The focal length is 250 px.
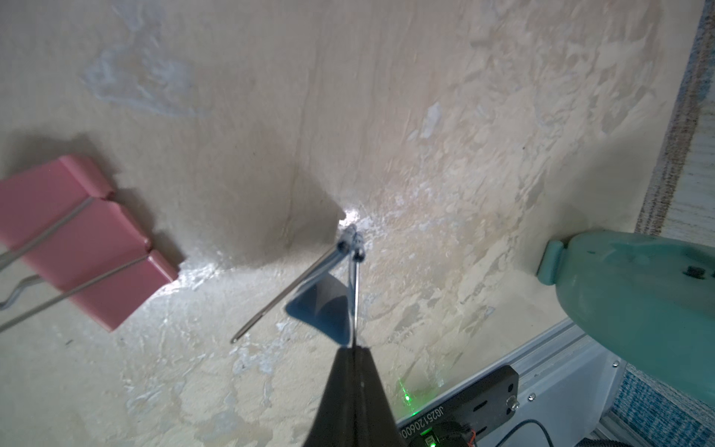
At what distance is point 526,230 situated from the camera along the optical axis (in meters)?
0.177

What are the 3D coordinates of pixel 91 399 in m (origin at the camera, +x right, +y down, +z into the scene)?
(-0.119, 0.076, 0.114)

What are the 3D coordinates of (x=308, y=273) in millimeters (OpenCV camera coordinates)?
(-23, 24, 126)

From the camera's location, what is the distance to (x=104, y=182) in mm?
87

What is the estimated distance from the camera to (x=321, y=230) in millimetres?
124

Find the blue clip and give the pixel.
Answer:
(329, 306)

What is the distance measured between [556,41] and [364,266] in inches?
5.95

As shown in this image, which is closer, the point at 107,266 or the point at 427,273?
the point at 107,266

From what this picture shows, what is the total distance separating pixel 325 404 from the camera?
0.223ft

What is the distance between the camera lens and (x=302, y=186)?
113mm

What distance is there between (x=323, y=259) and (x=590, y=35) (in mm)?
185

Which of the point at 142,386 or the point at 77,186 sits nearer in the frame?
the point at 77,186

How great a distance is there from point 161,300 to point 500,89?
18.8 centimetres

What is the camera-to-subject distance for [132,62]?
0.080m

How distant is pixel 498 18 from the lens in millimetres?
117

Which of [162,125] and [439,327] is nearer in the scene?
[162,125]

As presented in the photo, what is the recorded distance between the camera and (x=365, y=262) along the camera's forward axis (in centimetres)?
13.9

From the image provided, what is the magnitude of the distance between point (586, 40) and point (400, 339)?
0.647 feet
